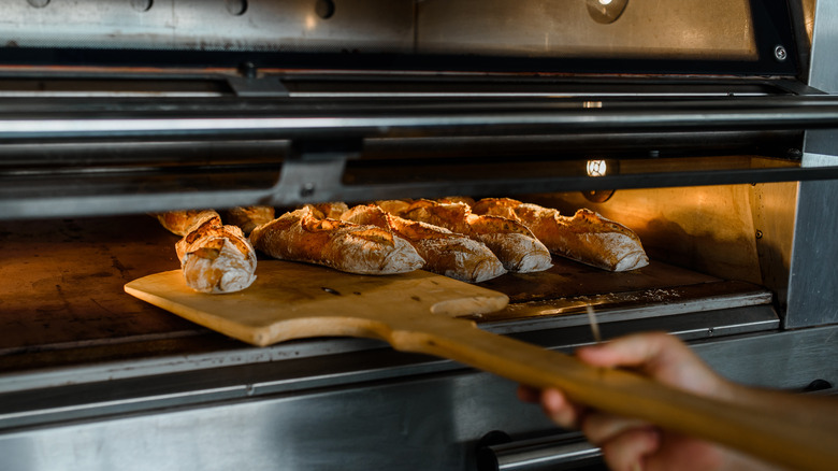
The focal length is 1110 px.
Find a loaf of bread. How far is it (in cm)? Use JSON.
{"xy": [574, 234], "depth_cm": 155.7}
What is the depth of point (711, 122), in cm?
113.0
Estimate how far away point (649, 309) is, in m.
1.361
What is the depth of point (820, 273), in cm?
142.8
